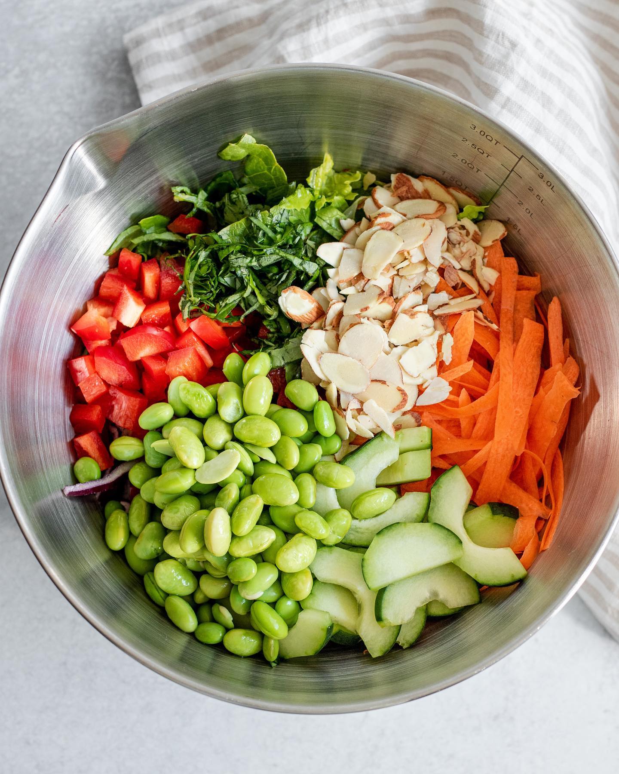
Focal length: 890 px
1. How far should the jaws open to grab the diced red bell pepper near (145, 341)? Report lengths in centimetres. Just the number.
1.1
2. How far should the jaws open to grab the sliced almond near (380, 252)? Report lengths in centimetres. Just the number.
1.1
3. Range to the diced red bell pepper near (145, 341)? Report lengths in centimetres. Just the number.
33.2
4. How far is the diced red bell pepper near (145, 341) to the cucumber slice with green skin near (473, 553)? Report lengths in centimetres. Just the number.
14.1
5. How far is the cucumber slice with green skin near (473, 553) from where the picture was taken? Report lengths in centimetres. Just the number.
31.1
